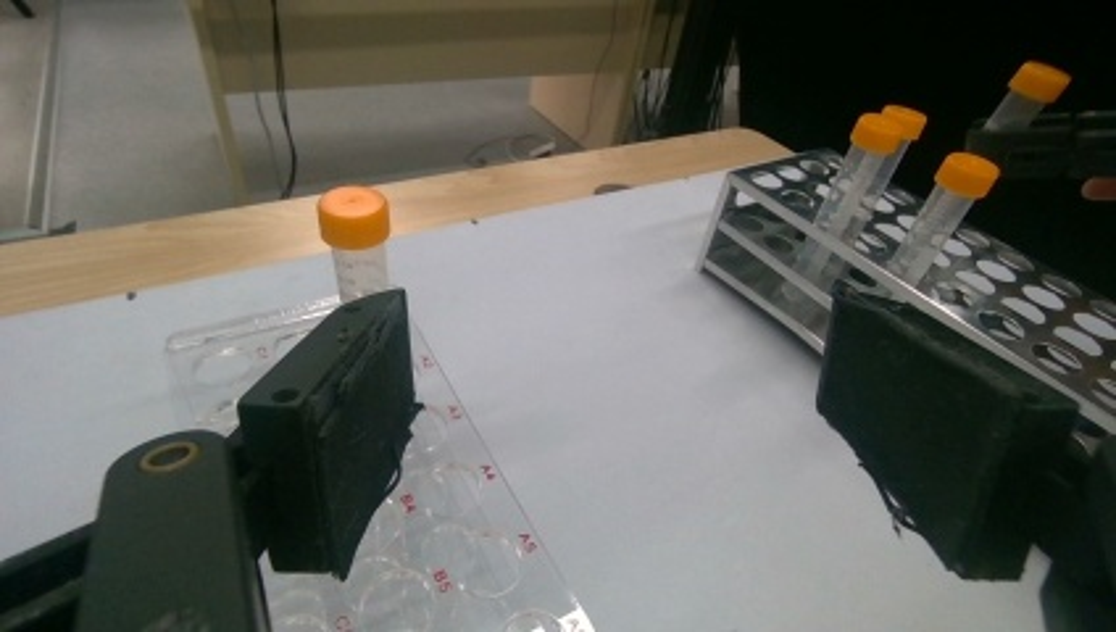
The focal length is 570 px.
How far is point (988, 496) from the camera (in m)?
0.067
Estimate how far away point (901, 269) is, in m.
0.277
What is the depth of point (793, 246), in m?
0.336
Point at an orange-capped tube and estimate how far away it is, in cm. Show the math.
Position in the image: (354, 209)
Endpoints: (333, 247), (388, 230)
Span in the image = sqrt((388 - 333)**2 + (247 - 230)**2) = 58 px
Real span ~ 1.7 cm
Distance = focal length * real span / span in the image = 570 * 1.7 / 58 = 16.7 cm
